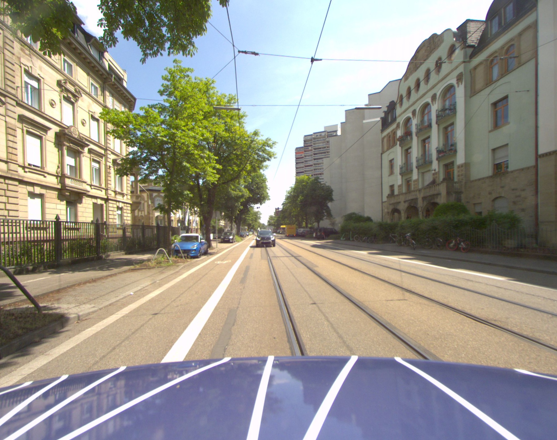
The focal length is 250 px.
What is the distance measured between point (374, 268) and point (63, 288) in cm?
1076

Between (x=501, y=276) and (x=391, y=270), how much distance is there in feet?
10.6

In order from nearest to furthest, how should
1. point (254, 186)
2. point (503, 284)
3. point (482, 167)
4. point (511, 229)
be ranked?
point (503, 284)
point (511, 229)
point (482, 167)
point (254, 186)

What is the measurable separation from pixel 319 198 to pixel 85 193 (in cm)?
3679

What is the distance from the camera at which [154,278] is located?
9.04 m

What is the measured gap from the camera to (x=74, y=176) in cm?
1913

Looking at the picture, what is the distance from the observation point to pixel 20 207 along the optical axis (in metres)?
14.4

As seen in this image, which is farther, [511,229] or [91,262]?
[511,229]

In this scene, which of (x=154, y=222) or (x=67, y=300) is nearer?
(x=67, y=300)

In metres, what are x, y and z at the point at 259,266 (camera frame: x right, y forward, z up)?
(-0.90, 11.07, -2.14)

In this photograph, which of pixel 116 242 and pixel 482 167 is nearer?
pixel 116 242

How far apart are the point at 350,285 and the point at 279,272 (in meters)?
3.15

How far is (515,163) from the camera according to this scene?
57.7 feet

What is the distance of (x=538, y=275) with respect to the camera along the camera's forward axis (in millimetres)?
8360

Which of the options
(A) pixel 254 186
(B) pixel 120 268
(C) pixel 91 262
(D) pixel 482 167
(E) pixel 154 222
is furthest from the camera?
(A) pixel 254 186

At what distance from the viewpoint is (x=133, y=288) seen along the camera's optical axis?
734cm

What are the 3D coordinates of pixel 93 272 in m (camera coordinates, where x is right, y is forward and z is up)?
(-7.44, 9.59, -2.13)

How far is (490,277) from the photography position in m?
8.18

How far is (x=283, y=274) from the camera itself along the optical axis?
8906 mm

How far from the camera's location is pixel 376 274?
8.79 meters

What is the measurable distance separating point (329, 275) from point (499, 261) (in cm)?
810

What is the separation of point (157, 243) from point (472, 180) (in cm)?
2658

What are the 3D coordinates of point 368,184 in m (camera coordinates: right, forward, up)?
(15.05, 42.52, 5.78)
